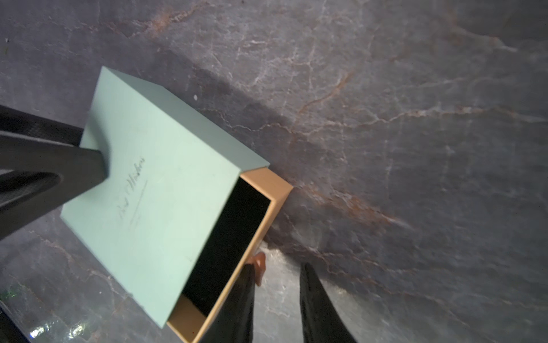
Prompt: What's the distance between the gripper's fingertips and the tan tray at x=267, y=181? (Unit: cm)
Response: 4.5

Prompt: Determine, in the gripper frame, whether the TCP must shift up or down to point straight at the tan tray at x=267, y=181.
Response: up

